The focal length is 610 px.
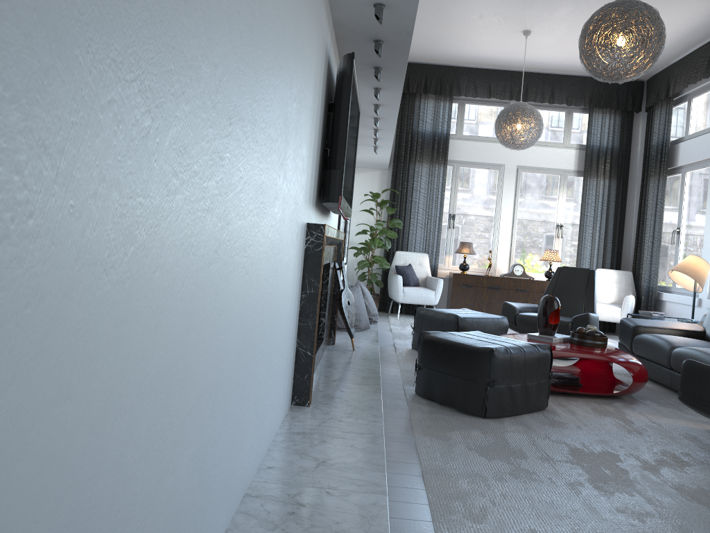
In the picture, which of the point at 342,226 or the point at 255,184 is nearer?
the point at 255,184

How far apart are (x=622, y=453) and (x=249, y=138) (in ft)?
7.79

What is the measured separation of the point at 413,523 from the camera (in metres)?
1.90

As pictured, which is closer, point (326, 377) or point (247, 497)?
point (247, 497)

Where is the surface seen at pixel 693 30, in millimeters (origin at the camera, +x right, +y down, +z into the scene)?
(3426, -2136, 6228)

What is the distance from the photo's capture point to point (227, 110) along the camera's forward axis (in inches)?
44.0

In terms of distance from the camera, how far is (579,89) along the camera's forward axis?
26.1 feet

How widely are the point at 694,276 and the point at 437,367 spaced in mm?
3234

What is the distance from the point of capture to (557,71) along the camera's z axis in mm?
7915

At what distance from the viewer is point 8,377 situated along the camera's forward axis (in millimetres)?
499

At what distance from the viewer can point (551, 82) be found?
7.97m

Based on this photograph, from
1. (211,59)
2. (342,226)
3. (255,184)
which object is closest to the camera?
(211,59)

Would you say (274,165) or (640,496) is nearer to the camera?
(274,165)

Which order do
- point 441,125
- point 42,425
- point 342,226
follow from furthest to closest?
1. point 441,125
2. point 342,226
3. point 42,425

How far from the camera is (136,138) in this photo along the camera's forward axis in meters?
0.72

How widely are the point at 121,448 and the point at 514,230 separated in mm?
7764

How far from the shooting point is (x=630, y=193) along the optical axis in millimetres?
8092

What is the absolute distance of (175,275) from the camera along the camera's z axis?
2.95ft

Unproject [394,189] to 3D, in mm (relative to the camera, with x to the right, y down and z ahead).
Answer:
(525, -684, 8087)

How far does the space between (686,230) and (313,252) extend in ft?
19.2

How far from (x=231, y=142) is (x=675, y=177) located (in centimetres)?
735

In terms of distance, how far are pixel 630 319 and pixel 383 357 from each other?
6.99 feet

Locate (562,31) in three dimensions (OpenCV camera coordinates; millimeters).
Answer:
(2215, -2240, 6552)
